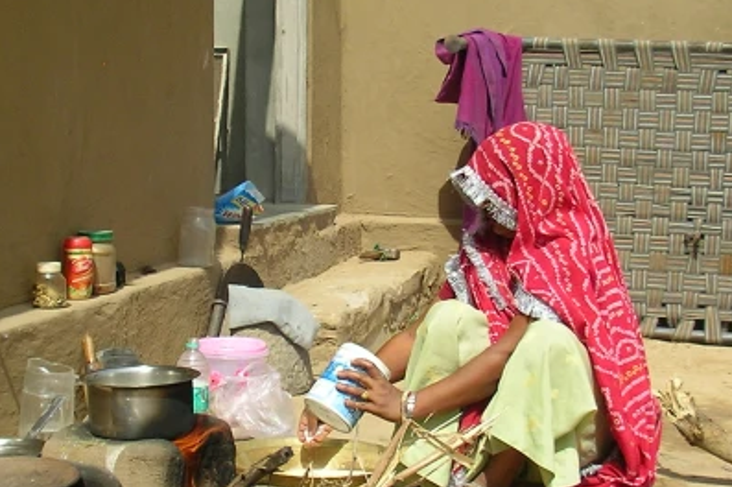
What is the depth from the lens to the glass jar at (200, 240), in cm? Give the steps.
Edge pixels: (198, 206), (197, 267)
Actual size parallel to the image plane ≈ 26.8 cm
Size in pixels = sqrt((198 - 197)^2 + (267 - 206)^2) = 61 px
Focal length ≈ 1300 px
Depth = focal length * actual size / size in pixels = 1300 * 26.8 / 61 = 571.1 cm
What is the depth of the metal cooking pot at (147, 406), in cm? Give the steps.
Edge pixels: (86, 401), (193, 401)
Actual size parallel to the image plane ≈ 29.3 cm
Size in pixels = 193 - 86 = 107 px
Depth = focal length * actual size / size in pixels = 1300 * 29.3 / 107 = 356.0 cm
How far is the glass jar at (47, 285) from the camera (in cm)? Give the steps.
Edge pixels: (49, 261), (49, 309)
Actual size parallel to the image plane ≈ 16.5 cm
Size in pixels = 309 - 261 = 48 px
Depth = focal length * actual size / size in pixels = 1300 * 16.5 / 48 = 446.9 cm
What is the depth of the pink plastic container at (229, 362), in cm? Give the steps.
Edge pixels: (199, 350), (268, 350)
Actual size parallel to the image plane ≈ 26.4 cm
Size in pixels = 268 - 199 = 69 px
Depth = focal length * actual size / size in pixels = 1300 * 26.4 / 69 = 497.4 cm
